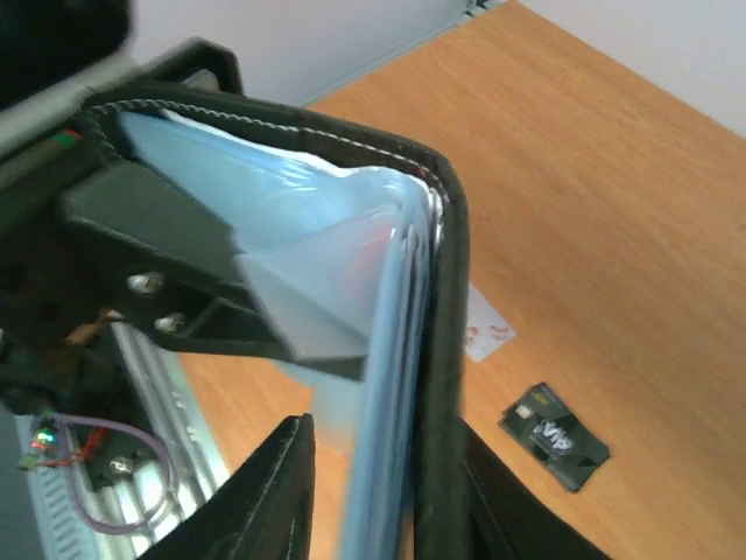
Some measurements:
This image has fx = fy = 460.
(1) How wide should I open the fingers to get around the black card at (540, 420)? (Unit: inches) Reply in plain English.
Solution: The real width of the black card at (540, 420) is roughly 2 inches.
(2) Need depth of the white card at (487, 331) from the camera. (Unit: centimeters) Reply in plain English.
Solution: In this image, the depth of the white card at (487, 331) is roughly 47 centimeters.
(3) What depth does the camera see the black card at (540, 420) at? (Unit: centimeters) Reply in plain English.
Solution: The distance between the lens and the black card at (540, 420) is 42 centimeters.
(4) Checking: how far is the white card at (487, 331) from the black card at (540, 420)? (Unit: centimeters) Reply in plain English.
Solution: The vector from the white card at (487, 331) to the black card at (540, 420) has a length of 10 centimeters.
